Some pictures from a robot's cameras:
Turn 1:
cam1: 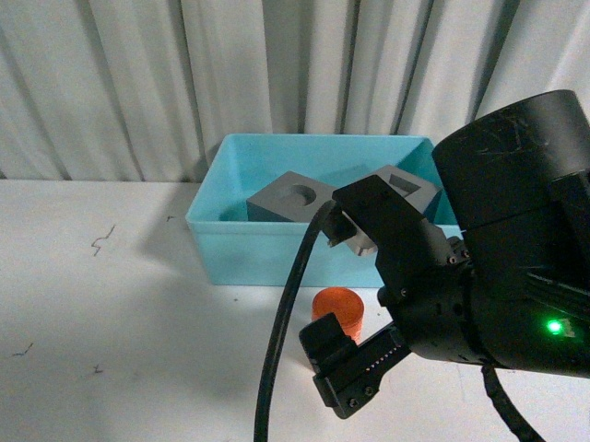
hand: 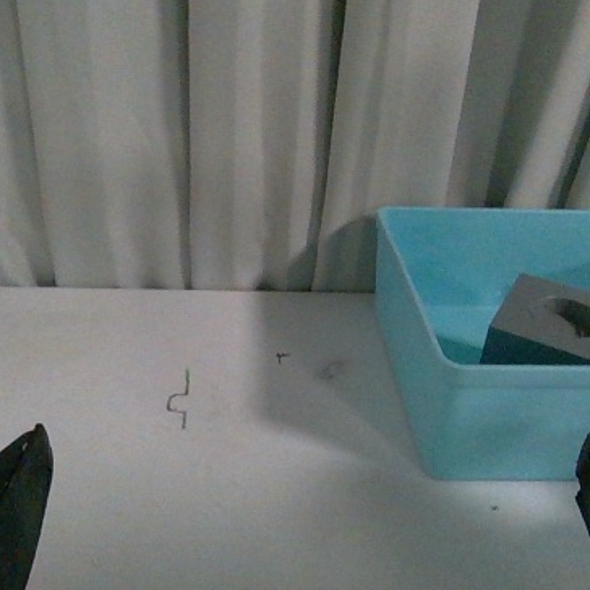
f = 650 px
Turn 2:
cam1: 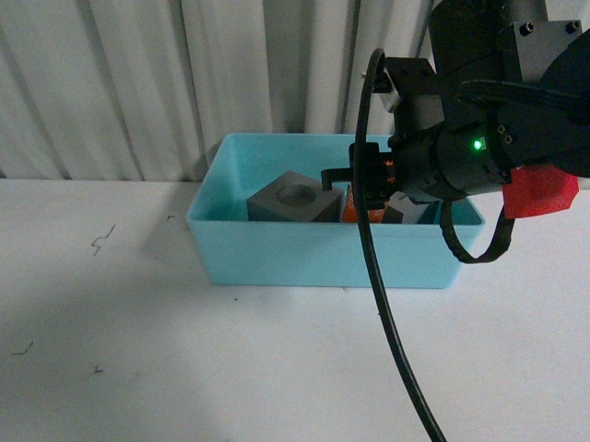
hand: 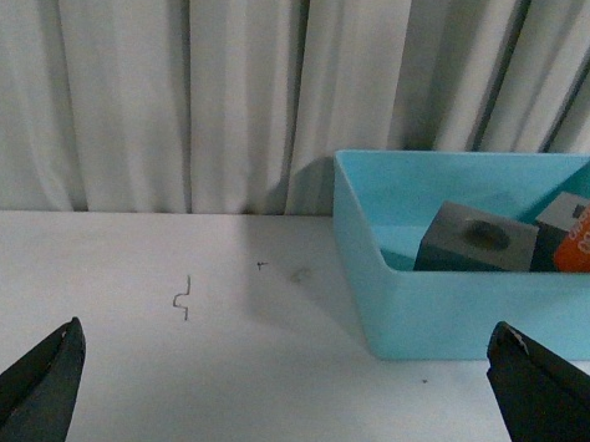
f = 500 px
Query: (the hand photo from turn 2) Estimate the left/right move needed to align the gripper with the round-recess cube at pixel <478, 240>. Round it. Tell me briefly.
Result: About 9 inches to the right, I think.
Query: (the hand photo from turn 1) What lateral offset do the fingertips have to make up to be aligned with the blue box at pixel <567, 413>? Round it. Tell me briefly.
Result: I'd say 7 inches to the right.
